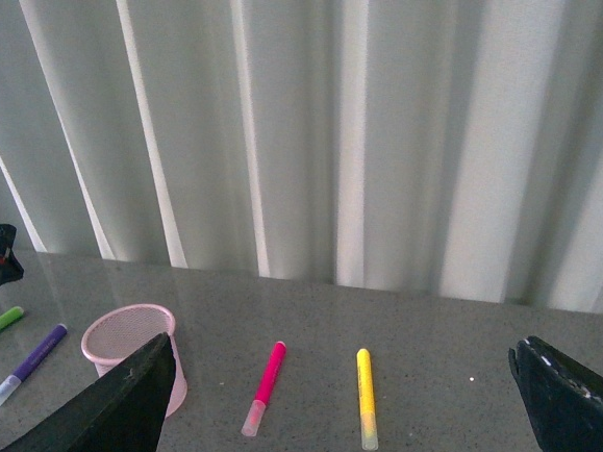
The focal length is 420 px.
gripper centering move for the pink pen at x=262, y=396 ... Left by 5.3 cm and down by 29.8 cm
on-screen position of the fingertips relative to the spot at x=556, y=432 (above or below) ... Above
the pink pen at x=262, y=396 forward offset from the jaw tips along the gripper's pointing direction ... 24.5 cm
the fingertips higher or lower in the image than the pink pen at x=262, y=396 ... Higher
